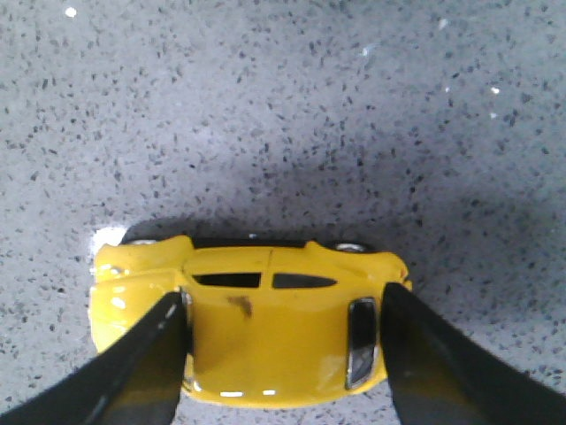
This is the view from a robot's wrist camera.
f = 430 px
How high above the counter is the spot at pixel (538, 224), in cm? ~0.0 cm
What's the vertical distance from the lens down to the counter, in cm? ~14.9 cm
